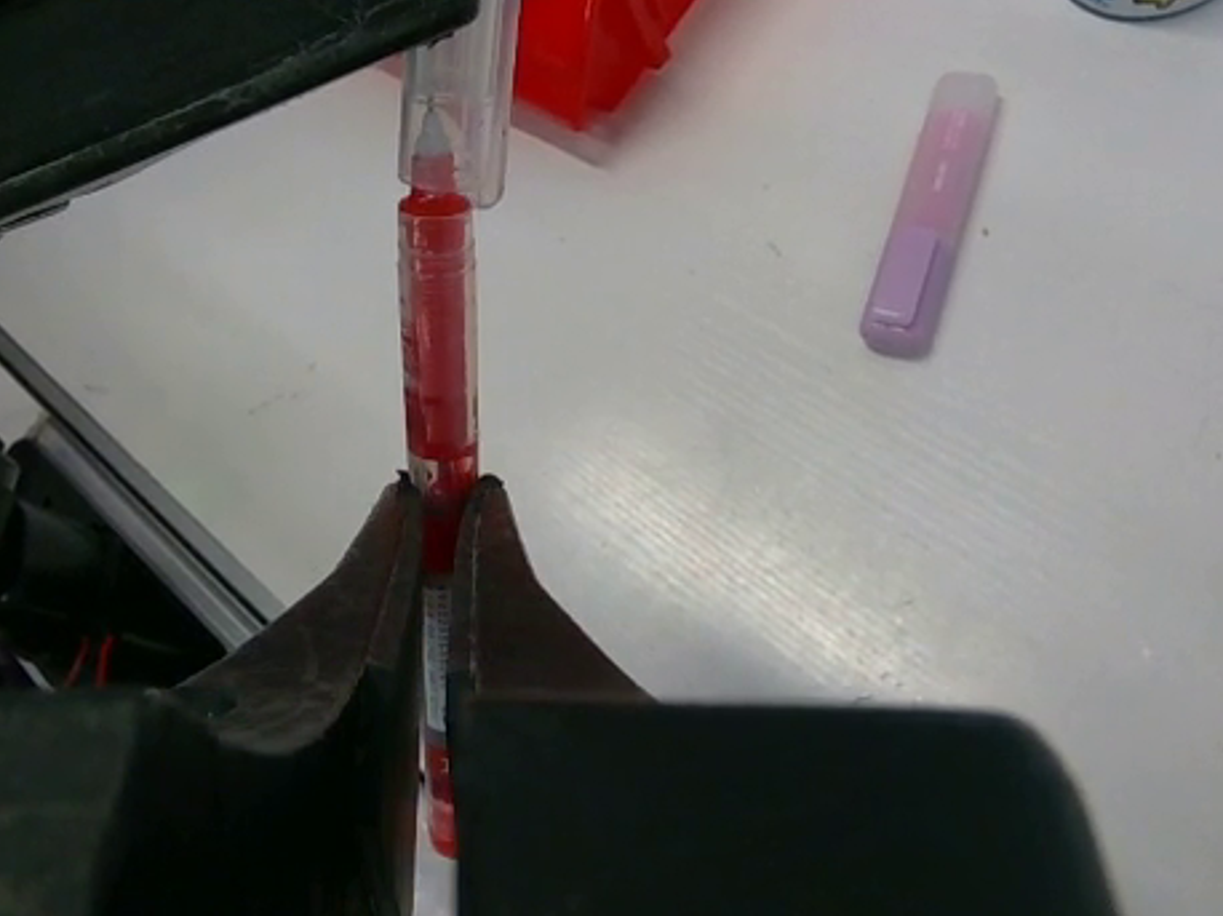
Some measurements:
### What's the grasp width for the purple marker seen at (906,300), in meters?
0.024 meters

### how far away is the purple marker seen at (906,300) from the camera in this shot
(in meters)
0.374 meters

